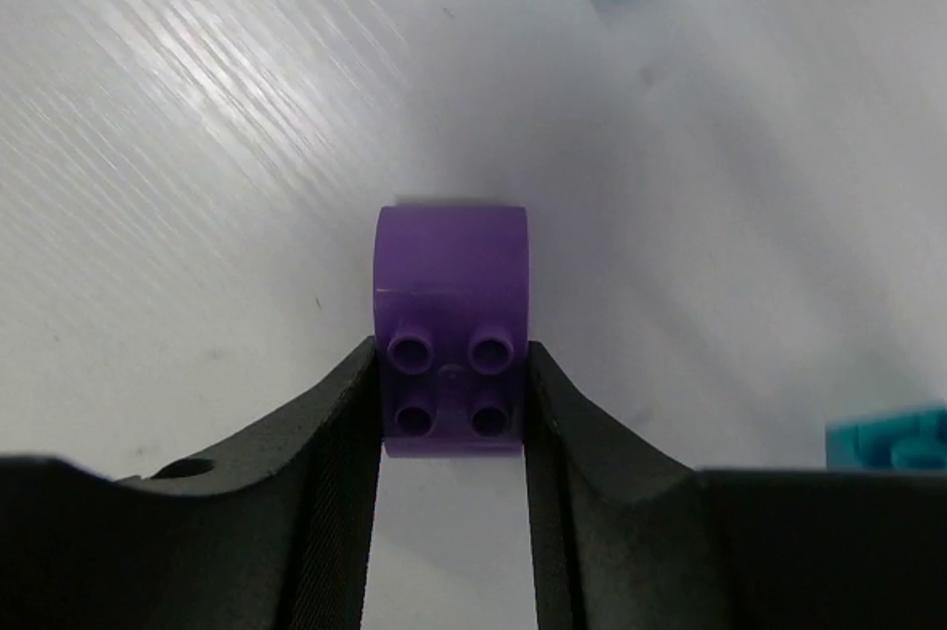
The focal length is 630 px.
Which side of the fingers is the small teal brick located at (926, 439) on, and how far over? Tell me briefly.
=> 11.8 centimeters right, approximately.
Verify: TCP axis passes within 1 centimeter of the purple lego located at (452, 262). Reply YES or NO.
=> NO.
